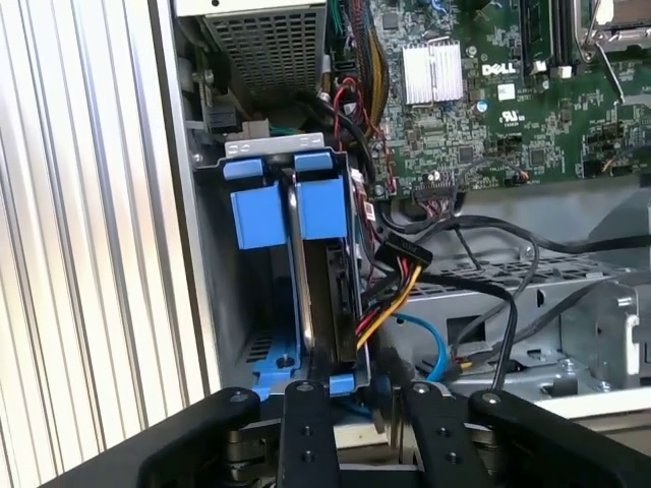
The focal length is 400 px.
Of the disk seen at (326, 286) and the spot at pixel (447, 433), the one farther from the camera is the disk seen at (326, 286).
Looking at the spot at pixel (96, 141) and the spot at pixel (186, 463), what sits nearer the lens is the spot at pixel (186, 463).
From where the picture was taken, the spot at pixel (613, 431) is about 18.4 centimetres away.
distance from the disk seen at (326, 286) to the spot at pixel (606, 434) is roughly 14.7 centimetres
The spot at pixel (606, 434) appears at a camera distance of 18.4 centimetres.
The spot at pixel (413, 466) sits 8.6 centimetres from the camera.
